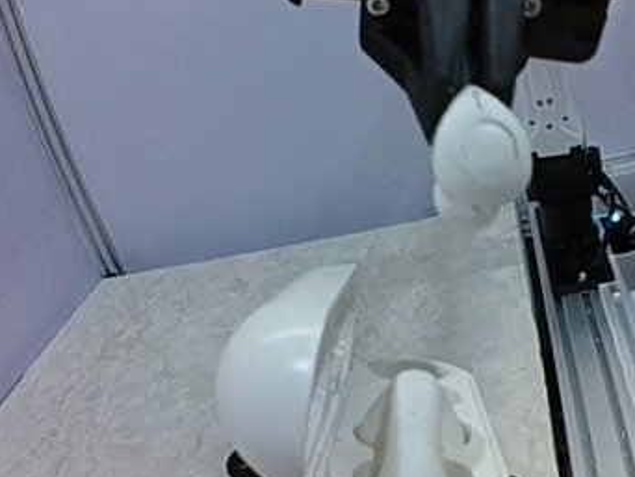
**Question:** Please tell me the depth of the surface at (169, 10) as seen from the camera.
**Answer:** ~35 in.

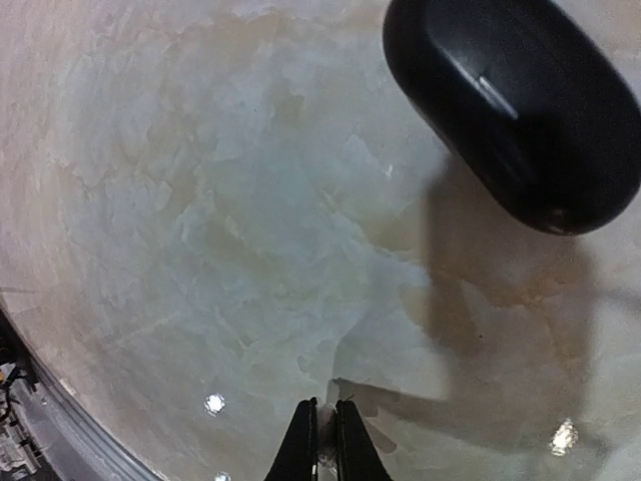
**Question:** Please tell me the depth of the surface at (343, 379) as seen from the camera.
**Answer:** ~4 in.

